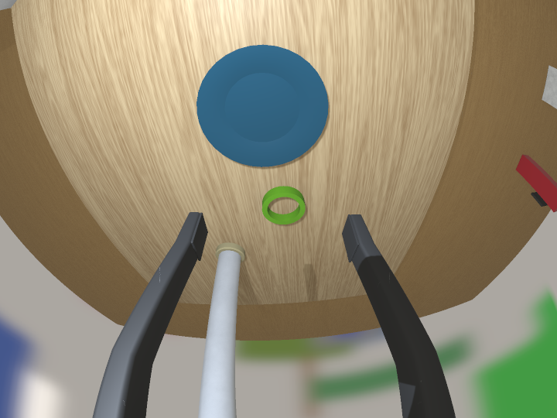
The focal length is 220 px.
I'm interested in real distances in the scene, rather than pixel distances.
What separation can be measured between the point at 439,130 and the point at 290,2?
15.90 inches

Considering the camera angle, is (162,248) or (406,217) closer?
(406,217)

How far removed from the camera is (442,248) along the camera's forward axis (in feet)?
6.546

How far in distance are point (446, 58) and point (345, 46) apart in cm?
22.2

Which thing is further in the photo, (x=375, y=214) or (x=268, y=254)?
(x=268, y=254)

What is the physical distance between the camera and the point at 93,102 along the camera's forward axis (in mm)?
325

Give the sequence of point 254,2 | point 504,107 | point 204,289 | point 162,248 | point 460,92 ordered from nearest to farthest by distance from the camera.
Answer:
point 254,2
point 460,92
point 162,248
point 204,289
point 504,107

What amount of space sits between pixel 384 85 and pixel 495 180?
2.074 meters

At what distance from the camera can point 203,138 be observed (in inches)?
16.25

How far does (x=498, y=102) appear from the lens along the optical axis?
0.896 meters

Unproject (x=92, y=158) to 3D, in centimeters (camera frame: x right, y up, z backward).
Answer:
(-46.8, 12.7, -41.6)

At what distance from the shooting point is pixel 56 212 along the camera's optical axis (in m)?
1.514

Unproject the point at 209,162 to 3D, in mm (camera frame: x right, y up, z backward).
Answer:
(-147, 98, -452)

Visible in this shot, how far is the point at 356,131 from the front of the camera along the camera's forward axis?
0.408 metres

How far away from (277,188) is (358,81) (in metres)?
0.282

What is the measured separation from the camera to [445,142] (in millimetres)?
412

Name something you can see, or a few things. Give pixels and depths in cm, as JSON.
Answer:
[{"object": "plate", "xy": [262, 105], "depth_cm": 37.0}]

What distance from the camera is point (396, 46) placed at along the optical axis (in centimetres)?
28.6
